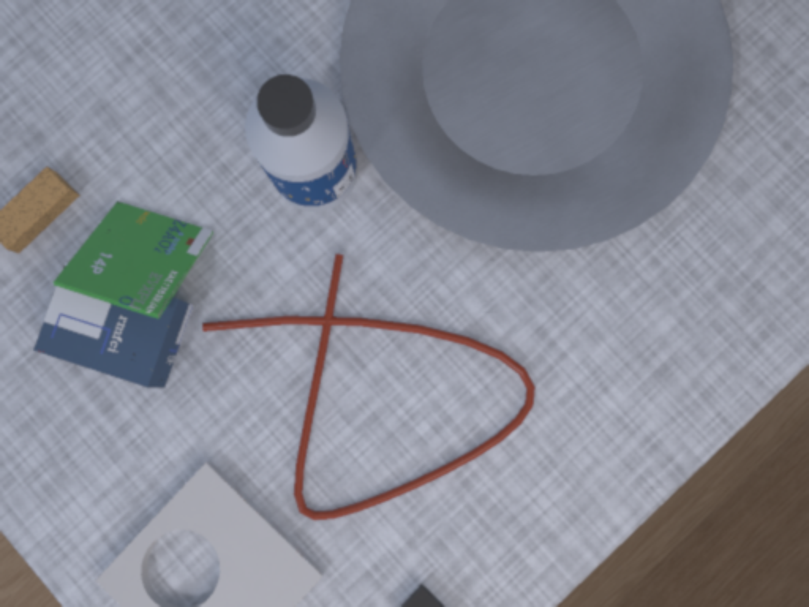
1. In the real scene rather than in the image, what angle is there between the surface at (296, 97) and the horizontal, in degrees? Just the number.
0
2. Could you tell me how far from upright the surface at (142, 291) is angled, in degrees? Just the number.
55
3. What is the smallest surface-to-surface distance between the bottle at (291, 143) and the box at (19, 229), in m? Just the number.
0.13
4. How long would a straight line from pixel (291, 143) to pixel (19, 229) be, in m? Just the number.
0.21
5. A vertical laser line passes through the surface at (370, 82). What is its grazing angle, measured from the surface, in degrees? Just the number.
74
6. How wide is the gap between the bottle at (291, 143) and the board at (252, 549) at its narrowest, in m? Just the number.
0.18
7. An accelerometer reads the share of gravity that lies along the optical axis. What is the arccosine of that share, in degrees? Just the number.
7
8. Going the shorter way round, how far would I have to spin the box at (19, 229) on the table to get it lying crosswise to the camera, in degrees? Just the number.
45
